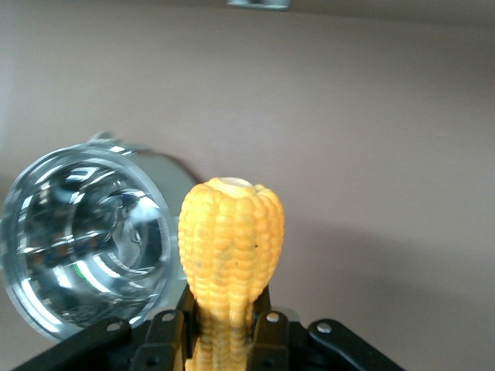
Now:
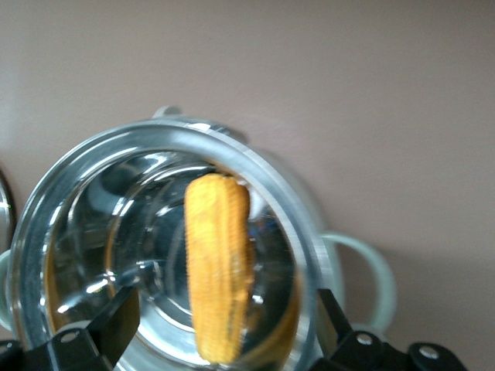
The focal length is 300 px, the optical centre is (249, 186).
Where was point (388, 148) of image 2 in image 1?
[262, 160]
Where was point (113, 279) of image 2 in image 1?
[72, 239]
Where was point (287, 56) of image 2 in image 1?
[199, 91]
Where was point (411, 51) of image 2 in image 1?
[280, 93]
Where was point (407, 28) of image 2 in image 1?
[278, 77]
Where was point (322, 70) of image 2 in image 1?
[221, 103]
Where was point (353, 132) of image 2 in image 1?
[240, 147]
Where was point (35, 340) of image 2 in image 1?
[19, 270]
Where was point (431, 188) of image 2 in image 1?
[288, 188]
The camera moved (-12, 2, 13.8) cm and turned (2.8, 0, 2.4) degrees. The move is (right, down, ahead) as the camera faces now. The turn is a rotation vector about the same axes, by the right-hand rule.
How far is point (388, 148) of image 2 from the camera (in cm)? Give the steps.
Match in image 1: (262, 160)
Lens distortion: small
With the camera's turn undone = (262, 160) rotated by (-2.8, 0, -2.4) degrees = (261, 174)
Parallax in x = 261 - 388 = -127 px
Pixels from centre = 261 - 249 = 12 px
Depth = (focal length * move right - pixels from centre * move ahead) / parallax = (300 * (-12) - 12 * 13.8) / (-127) = (-3600 - 165.6) / (-127) = -3765.6 / (-127) = 29.7 cm
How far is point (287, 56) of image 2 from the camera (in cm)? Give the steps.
Match in image 1: (199, 91)
Lens distortion: small
With the camera's turn undone = (199, 91) rotated by (-2.8, 0, -2.4) degrees = (196, 109)
Parallax in x = 196 - 287 = -91 px
Pixels from centre = 196 - 249 = -53 px
Depth = (focal length * move right - pixels from centre * move ahead) / parallax = (300 * (-12) - (-53) * 13.8) / (-91) = (-3600 - (-731.4)) / (-91) = -2868.6 / (-91) = 31.5 cm
